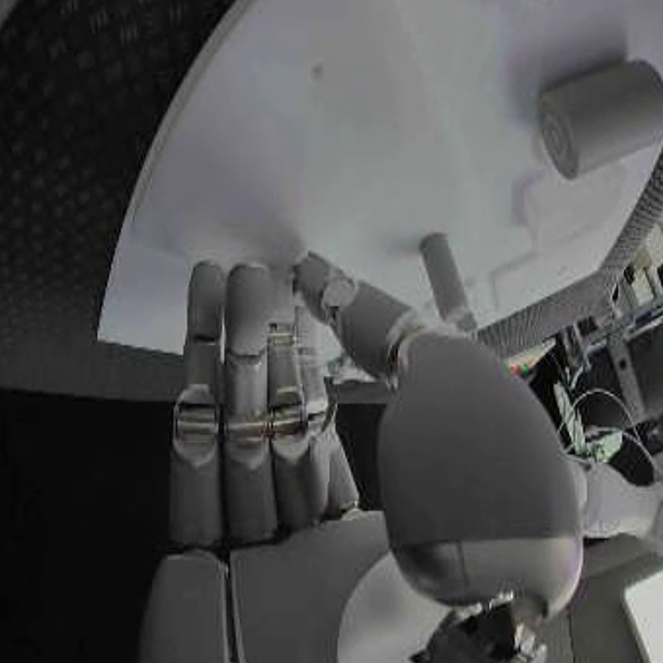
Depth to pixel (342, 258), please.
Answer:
13.7 centimeters
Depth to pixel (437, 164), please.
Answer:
10.1 centimeters
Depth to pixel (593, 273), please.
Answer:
25.2 centimeters
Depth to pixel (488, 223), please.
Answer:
14.1 centimeters
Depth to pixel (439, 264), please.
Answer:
12.3 centimeters
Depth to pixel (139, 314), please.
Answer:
13.8 centimeters
